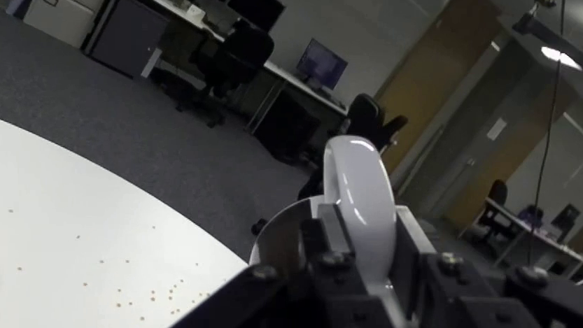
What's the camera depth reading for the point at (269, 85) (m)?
About 5.10 m from the camera.

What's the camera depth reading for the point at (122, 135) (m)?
About 2.95 m from the camera.

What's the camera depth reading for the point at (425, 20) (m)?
About 5.68 m from the camera.

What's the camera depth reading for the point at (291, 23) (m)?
About 5.08 m from the camera.

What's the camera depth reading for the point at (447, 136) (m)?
About 6.19 m from the camera.

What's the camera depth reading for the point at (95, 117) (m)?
About 2.93 m from the camera.

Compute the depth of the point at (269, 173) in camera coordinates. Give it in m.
Maybe 4.11 m.

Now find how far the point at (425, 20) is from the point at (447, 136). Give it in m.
They're about 1.47 m apart.

